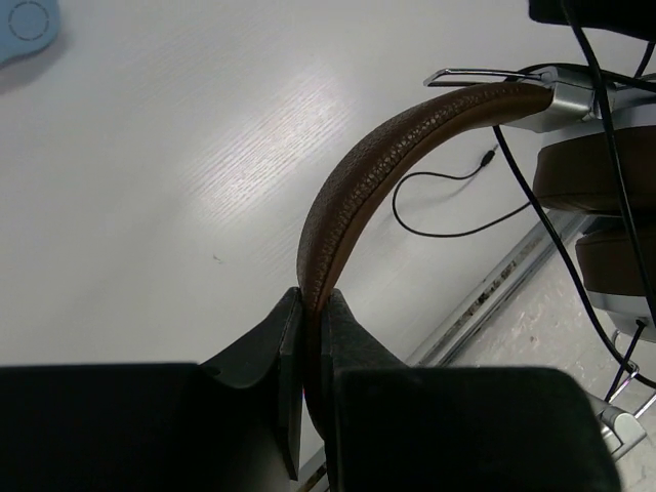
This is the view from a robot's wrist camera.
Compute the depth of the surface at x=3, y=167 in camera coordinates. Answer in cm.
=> About 34.6 centimetres from the camera.
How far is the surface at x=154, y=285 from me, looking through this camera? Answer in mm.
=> 352 millimetres or so.
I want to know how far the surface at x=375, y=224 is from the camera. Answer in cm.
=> The camera is 39.1 centimetres from the surface at x=375, y=224.
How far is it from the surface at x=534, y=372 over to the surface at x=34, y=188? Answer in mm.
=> Best guess: 424 millimetres.
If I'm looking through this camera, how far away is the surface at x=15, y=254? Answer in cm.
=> About 33.8 centimetres.
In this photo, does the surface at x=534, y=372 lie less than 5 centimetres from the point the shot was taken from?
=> Yes.
